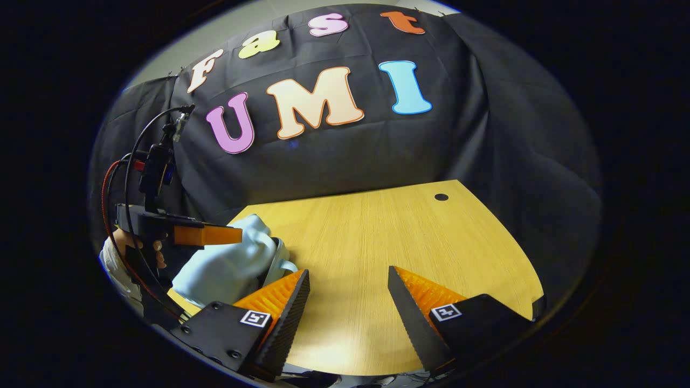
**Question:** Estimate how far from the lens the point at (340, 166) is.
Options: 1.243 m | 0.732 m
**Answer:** 0.732 m

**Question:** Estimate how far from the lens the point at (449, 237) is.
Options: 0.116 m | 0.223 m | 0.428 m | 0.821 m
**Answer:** 0.428 m

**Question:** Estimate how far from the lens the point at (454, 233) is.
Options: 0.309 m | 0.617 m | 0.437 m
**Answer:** 0.437 m

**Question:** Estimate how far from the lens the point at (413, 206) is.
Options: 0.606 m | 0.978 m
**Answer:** 0.606 m

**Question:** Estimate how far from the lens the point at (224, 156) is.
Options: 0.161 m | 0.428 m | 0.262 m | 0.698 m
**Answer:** 0.698 m

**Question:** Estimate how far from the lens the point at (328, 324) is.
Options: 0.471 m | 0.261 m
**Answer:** 0.261 m

